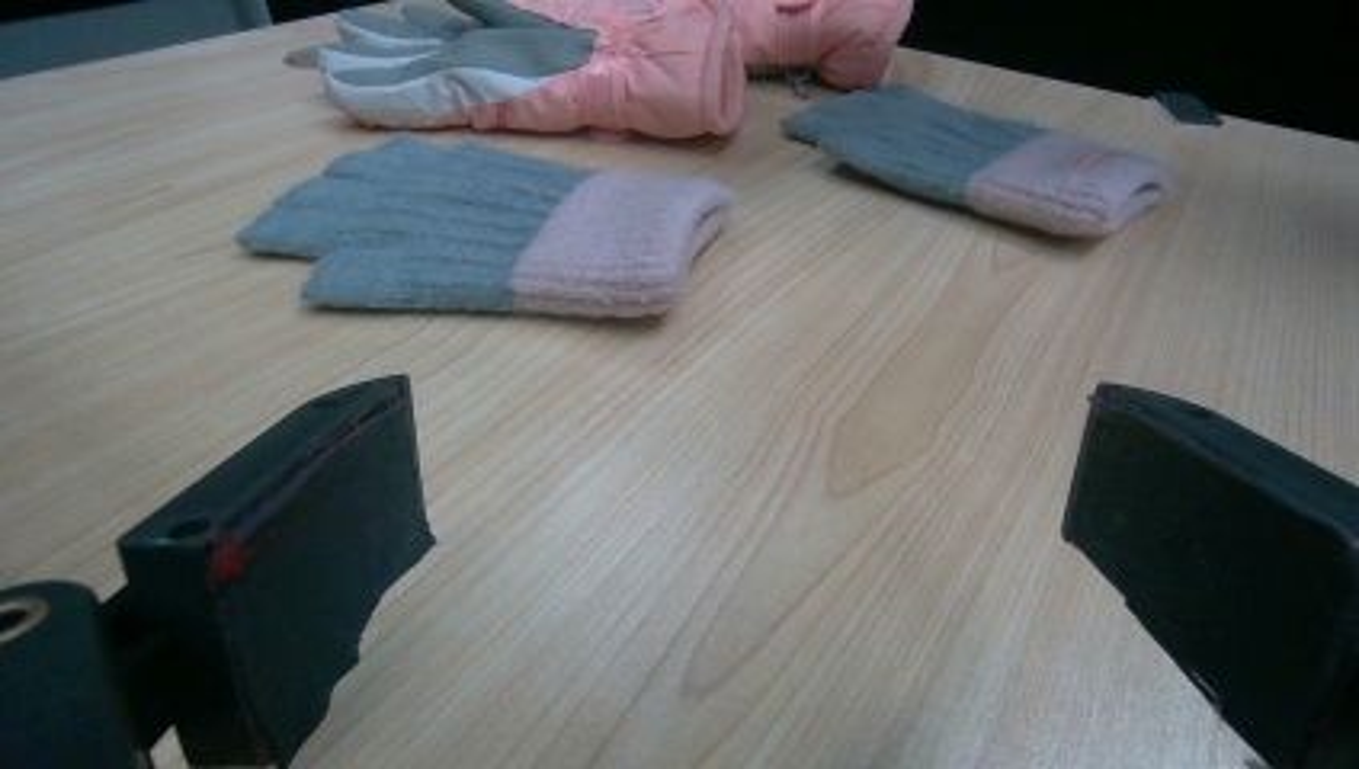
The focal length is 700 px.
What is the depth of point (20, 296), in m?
0.215
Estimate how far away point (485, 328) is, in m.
0.210
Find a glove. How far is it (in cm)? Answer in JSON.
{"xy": [1036, 177], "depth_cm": 26.3}
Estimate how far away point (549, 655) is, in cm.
13.2
